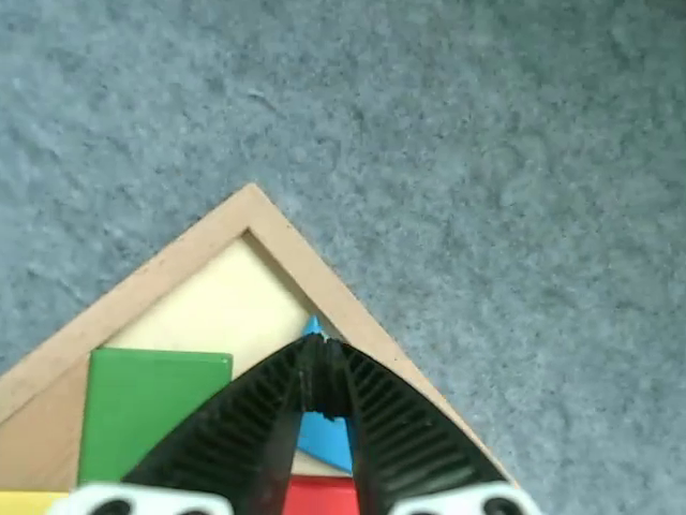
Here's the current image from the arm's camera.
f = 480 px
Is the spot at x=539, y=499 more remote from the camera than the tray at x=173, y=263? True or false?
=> True.
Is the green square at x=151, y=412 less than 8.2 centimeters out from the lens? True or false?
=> False.
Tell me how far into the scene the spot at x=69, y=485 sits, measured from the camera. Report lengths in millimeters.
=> 121 millimeters.
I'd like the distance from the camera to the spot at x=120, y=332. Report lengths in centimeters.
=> 13.1 centimeters.
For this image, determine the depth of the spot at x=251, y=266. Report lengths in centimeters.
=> 14.1 centimeters.
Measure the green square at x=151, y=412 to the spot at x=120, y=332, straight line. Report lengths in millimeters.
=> 24 millimeters.
